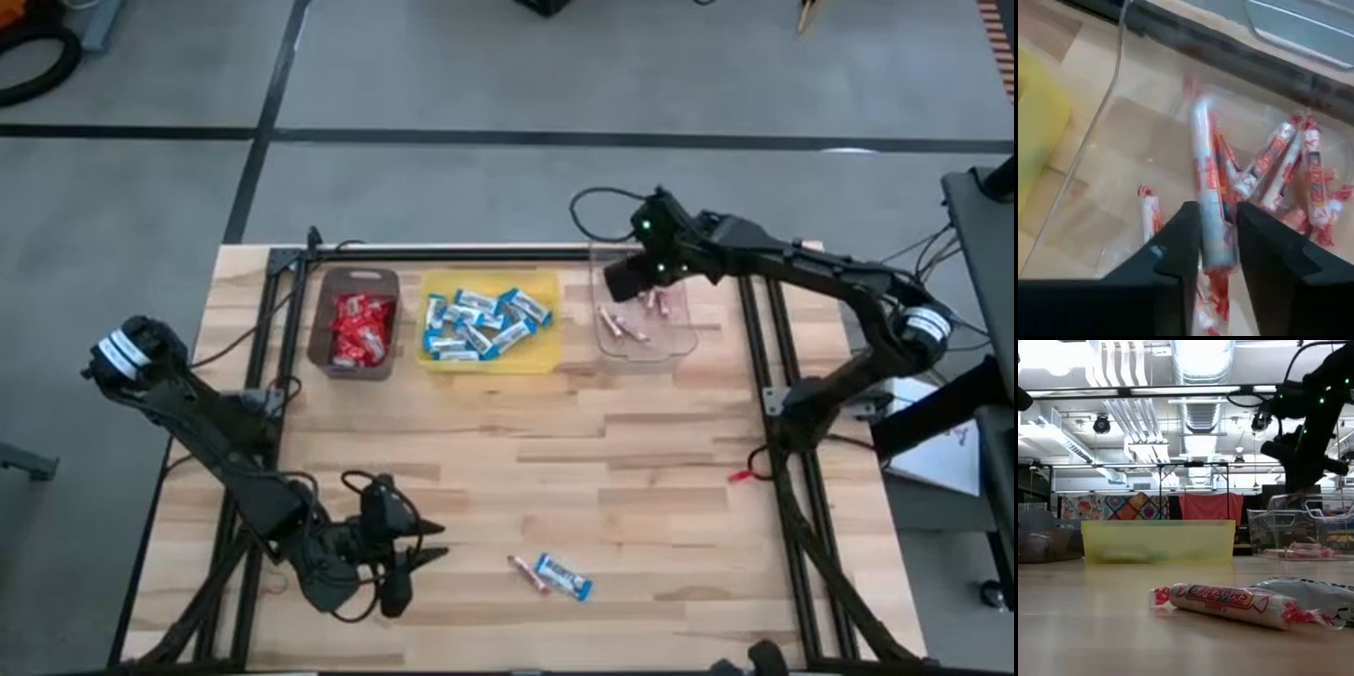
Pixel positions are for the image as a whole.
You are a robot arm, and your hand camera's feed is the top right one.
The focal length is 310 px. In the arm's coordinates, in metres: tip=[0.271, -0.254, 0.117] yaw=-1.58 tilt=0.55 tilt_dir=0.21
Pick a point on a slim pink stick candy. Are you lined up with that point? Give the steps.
Slim pink stick candy: pixel (1206, 159)
Where the gripper would land: (1224, 217)
Offset right in the picture ≈ -0.007 m
Offset up in the picture ≈ 0.022 m
Picture right, in the arm's axes = (cos(yaw), sin(yaw)) = (cos(-1.58), sin(-1.58)) = (-0.009, -1.000)
Picture up, in the arm's axes = (-sin(yaw), cos(yaw)) = (1.000, -0.009)
Move = offset right × picture right + offset up × picture up = -0.007 × (-0.009, -1.000) + 0.022 × (1.000, -0.009) = (0.022, 0.007) m
New position = tip + move = (0.271, -0.254) + (0.022, 0.007) = (0.293, -0.247) m
Distance to move = √(0.022² + 0.007²) = 0.023 m
Lined up (within 0.02 m)? 0.023 ≥ 0.02, so no
